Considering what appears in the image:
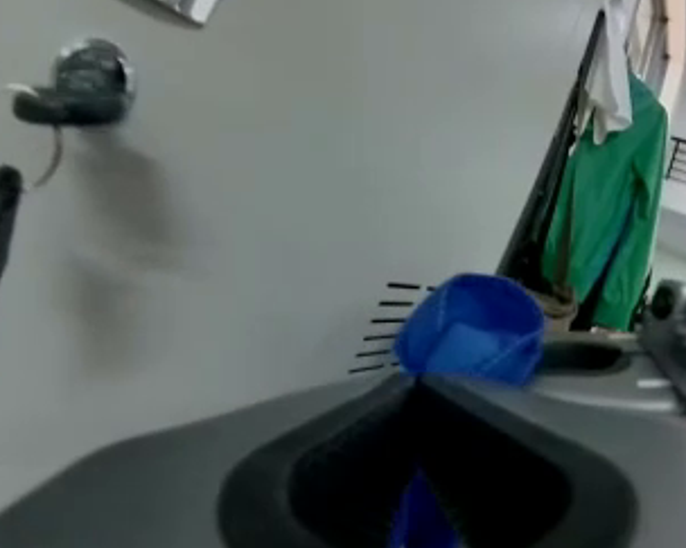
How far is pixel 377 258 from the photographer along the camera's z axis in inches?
6.46

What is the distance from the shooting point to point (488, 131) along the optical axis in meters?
0.168

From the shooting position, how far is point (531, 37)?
5.91 inches

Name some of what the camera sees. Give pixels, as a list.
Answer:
- lock (80,84)

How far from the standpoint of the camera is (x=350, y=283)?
162mm

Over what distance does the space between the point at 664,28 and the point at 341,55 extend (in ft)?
20.142

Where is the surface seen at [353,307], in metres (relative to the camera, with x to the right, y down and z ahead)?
(0.005, 0.017, 0.171)

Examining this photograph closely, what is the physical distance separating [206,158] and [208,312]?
0.056 m

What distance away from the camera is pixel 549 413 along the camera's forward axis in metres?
0.074

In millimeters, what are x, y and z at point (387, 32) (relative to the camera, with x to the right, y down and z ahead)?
(14, -91, 107)

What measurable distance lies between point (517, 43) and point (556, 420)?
189mm

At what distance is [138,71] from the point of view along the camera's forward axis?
76mm

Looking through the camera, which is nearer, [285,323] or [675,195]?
[285,323]

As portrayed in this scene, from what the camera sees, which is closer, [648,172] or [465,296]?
[465,296]

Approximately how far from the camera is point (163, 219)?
0.102 meters

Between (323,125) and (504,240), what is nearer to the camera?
(323,125)

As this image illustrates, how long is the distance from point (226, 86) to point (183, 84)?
0.50 inches

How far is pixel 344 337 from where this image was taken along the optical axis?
0.582ft
